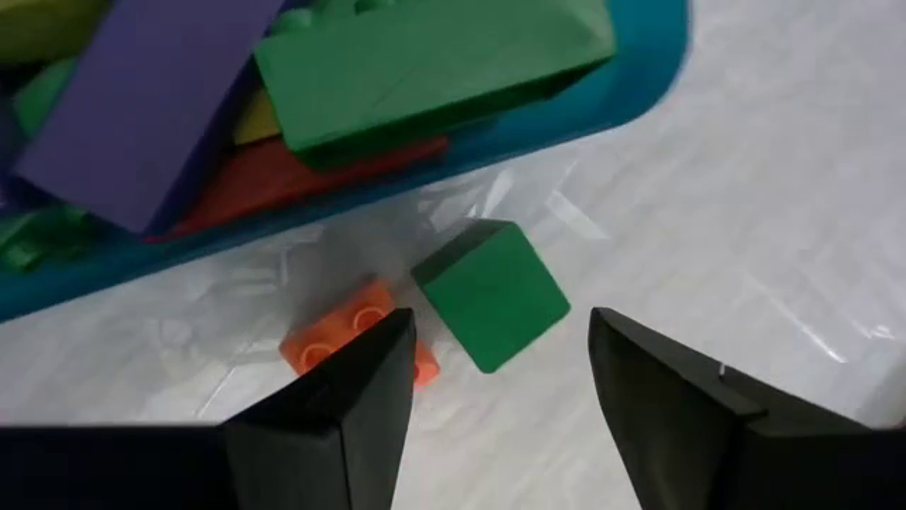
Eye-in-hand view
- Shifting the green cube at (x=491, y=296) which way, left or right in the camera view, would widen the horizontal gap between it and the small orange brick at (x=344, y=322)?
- Right.
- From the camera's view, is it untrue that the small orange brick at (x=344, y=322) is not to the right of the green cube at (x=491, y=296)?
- No.
